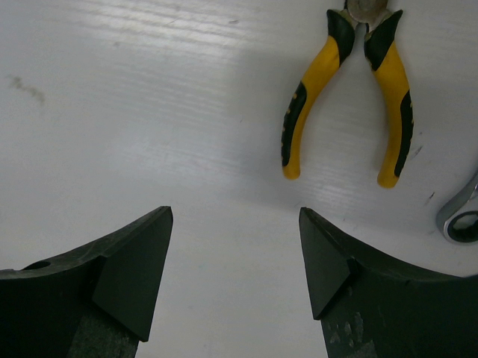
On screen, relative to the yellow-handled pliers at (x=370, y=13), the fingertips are lower.
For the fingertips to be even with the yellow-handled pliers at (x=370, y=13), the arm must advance 8 centimetres.
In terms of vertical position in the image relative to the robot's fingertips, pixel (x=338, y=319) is further down.
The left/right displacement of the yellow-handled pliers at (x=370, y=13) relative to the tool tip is 7 centimetres to the right.
